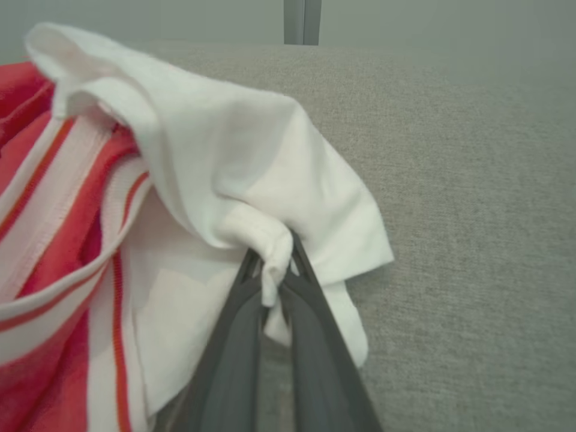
- farthest of the spot at pixel 348,32 and the spot at pixel 461,405: the spot at pixel 348,32
- the spot at pixel 484,22 vs the spot at pixel 209,62 nearer camera: the spot at pixel 209,62
- farther of the spot at pixel 489,21 and the spot at pixel 446,360: the spot at pixel 489,21
